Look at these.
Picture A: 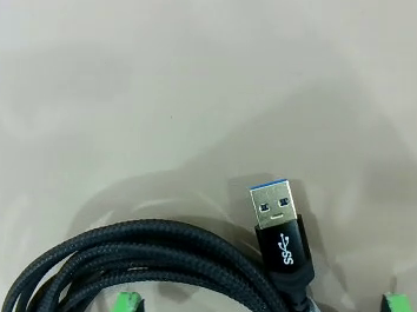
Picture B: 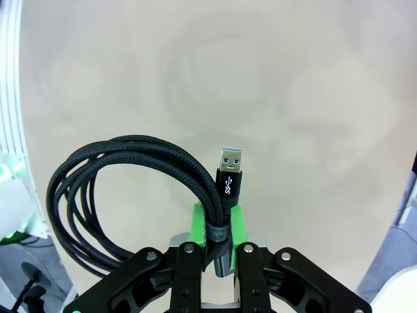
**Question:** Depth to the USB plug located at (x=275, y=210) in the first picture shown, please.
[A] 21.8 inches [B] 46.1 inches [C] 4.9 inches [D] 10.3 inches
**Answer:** C

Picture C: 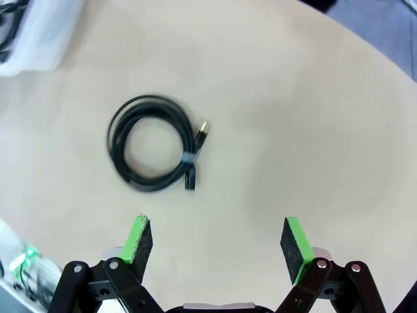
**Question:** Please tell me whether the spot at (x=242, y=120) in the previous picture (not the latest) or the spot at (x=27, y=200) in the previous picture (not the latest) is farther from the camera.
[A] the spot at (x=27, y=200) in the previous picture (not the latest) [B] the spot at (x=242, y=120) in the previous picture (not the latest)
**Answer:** A

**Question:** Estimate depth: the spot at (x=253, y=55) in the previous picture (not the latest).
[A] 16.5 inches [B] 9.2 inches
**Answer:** B

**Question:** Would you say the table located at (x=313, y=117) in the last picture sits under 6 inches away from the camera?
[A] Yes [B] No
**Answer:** B

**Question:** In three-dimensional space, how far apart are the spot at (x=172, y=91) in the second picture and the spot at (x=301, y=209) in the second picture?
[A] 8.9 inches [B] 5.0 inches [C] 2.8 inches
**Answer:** A

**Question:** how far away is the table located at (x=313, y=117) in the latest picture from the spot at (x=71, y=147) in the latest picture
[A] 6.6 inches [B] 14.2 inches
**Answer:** B

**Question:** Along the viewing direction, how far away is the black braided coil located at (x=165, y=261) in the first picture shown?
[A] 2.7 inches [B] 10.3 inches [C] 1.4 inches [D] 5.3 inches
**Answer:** D

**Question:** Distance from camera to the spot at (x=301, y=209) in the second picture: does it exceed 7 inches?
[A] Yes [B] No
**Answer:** A

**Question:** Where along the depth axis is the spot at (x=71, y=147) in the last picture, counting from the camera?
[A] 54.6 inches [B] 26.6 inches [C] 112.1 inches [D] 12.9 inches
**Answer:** D

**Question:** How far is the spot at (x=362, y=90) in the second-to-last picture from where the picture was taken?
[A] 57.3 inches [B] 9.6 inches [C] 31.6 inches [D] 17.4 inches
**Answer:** B

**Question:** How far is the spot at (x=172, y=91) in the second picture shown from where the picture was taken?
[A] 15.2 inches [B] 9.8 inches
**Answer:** B

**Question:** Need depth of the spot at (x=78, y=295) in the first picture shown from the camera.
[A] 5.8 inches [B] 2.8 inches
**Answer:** A

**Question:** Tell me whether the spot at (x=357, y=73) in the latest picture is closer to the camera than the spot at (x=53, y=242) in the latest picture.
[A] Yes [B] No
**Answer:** A

